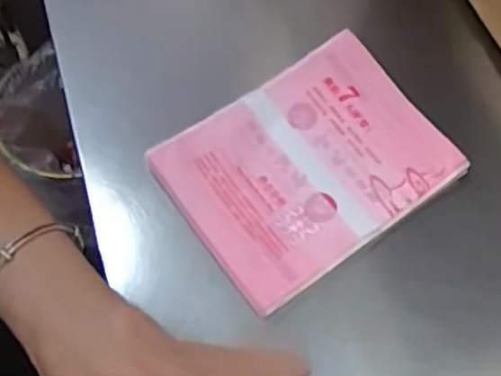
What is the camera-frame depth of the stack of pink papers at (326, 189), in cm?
41.2
